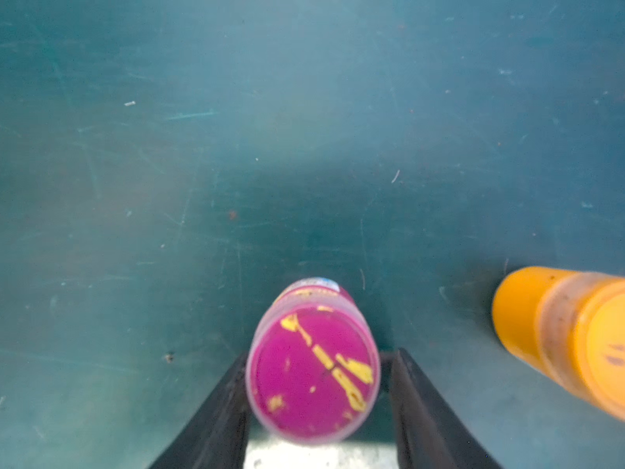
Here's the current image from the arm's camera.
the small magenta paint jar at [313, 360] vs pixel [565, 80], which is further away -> Pixel [565, 80]
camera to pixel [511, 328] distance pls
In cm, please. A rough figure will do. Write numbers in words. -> Nine centimetres
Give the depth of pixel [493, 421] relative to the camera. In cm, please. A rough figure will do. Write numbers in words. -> Ten centimetres
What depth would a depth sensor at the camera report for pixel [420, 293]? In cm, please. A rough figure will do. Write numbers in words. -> Ten centimetres
